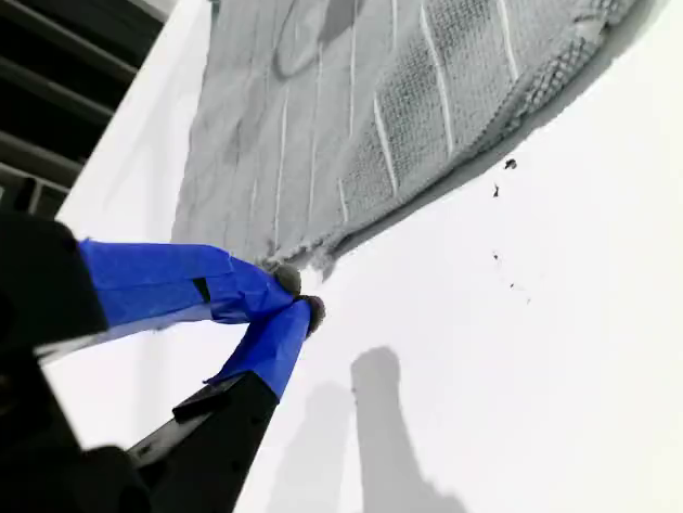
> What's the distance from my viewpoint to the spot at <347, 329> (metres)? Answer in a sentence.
Along the camera's viewing axis, the spot at <347, 329> is 0.18 m out.
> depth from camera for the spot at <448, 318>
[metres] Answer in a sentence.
The spot at <448, 318> appears at a camera distance of 0.15 m.
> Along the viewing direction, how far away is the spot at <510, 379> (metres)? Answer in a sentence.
In camera coordinates, the spot at <510, 379> has a depth of 0.13 m.
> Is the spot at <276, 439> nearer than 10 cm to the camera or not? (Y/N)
N
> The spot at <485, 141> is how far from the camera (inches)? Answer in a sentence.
The spot at <485, 141> appears at a camera distance of 6 in.
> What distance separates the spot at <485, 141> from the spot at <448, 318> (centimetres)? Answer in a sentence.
The distance separating the spot at <485, 141> and the spot at <448, 318> is roughly 5 cm.
